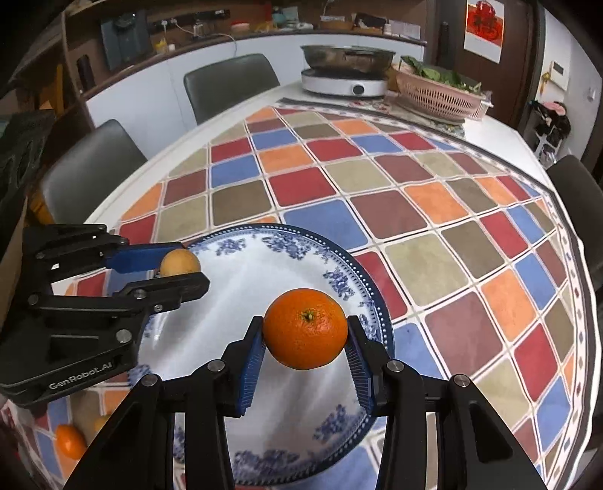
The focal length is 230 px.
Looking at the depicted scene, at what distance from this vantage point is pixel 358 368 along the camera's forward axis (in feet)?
0.275

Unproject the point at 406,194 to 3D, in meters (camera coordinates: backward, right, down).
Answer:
(-0.257, 0.124, -0.080)

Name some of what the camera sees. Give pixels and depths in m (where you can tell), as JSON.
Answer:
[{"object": "tan fruit", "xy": [179, 262], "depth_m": 0.142}, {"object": "orange mandarin", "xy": [305, 328], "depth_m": 0.097}, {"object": "steel pot", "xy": [345, 60]}]

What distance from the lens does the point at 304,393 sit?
0.141 meters

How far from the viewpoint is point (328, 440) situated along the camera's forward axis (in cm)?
11.4

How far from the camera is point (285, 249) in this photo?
0.670ft

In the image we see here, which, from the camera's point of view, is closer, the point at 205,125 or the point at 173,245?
the point at 173,245

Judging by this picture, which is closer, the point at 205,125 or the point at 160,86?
the point at 205,125

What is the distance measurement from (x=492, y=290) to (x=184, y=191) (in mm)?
394

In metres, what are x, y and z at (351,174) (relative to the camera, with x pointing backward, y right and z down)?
(-0.281, 0.060, -0.110)

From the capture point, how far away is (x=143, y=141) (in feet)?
2.255

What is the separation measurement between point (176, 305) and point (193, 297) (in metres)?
0.018

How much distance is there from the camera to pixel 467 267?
193mm

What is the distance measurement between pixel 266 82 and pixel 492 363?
972mm

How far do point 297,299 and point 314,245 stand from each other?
0.327 feet

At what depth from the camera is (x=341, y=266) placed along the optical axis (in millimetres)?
187

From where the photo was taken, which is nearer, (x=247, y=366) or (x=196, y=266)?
(x=247, y=366)

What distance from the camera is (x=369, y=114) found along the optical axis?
0.418m
